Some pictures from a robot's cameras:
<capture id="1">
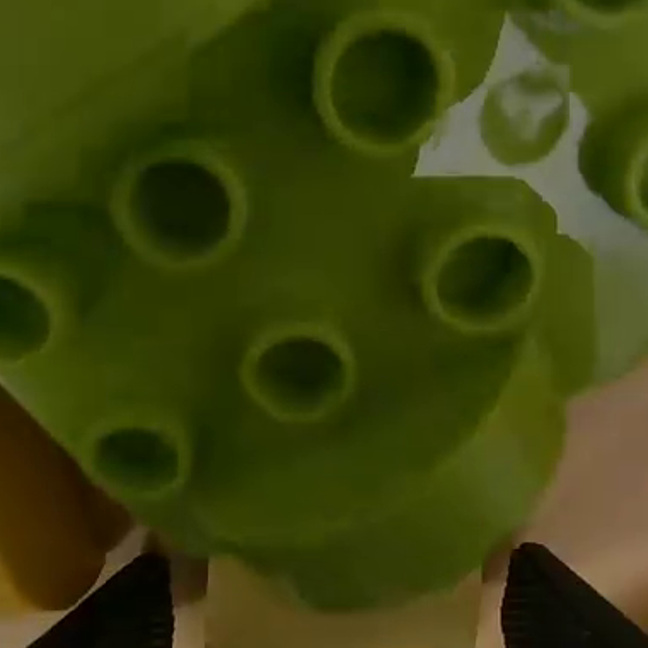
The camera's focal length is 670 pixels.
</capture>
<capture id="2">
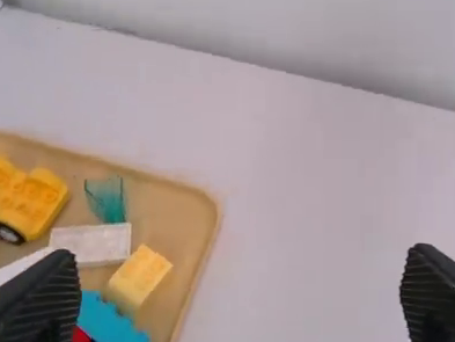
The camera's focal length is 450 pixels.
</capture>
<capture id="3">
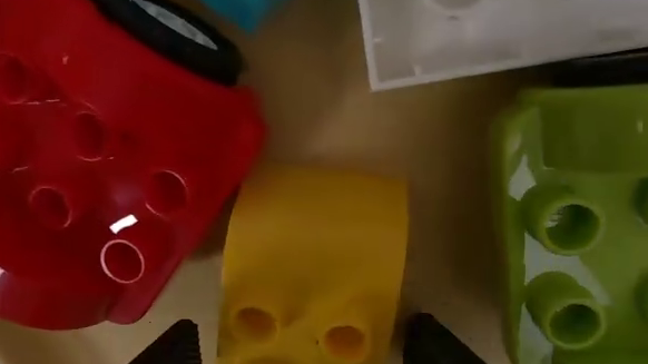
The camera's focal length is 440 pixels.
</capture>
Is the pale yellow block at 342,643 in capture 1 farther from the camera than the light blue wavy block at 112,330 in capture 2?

No.

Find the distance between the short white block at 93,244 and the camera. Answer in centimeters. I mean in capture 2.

36.4

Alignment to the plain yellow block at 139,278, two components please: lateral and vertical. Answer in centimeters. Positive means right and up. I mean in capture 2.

(-7.6, -19.1)

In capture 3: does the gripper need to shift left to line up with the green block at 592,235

No.

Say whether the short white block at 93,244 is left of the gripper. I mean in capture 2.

Yes.

